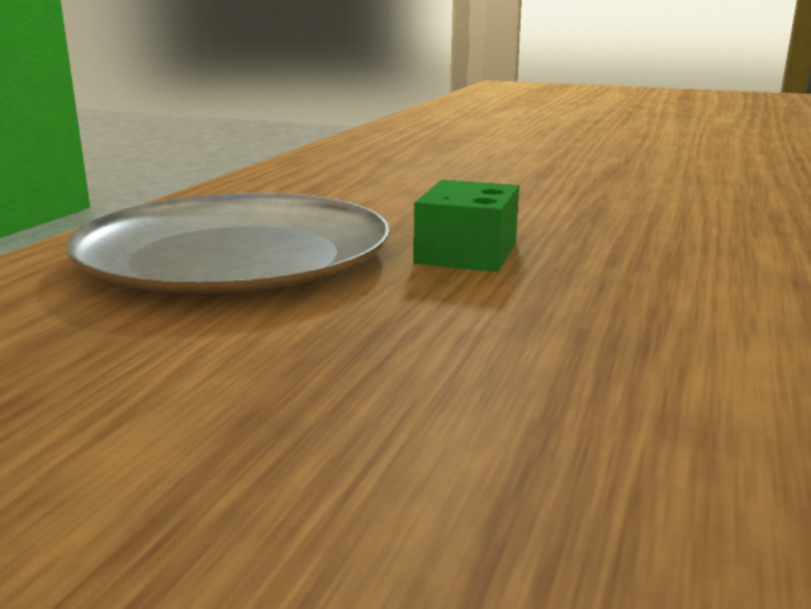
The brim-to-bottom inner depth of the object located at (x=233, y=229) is 2.0 cm.
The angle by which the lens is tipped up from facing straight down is 69°.
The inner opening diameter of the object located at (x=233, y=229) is 23.8 cm.
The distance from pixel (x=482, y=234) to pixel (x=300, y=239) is 16.3 cm.
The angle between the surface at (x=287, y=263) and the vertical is 90°.
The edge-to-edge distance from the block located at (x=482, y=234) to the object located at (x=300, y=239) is 2.0 cm.
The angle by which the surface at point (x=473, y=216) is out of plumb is 0°.
